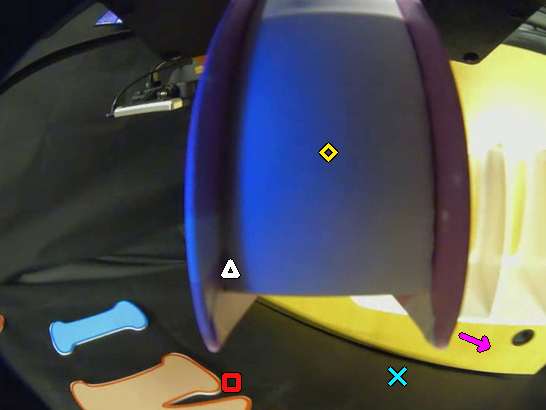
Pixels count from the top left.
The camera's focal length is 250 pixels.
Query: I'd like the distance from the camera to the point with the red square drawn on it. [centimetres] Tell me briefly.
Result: Depth: 29.6 cm.
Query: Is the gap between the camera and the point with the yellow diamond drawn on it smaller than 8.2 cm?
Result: yes
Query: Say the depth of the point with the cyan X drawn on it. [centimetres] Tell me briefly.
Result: I'd estimate 30.4 cm.
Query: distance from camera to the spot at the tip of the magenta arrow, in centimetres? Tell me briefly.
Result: Maybe 27.4 cm.
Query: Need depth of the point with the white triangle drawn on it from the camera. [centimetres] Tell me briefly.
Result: Maybe 6.4 cm.
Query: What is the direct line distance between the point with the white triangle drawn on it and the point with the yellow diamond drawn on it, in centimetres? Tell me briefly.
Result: About 4.3 cm.
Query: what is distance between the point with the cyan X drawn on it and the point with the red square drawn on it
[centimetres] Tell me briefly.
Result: approx 29.9 cm
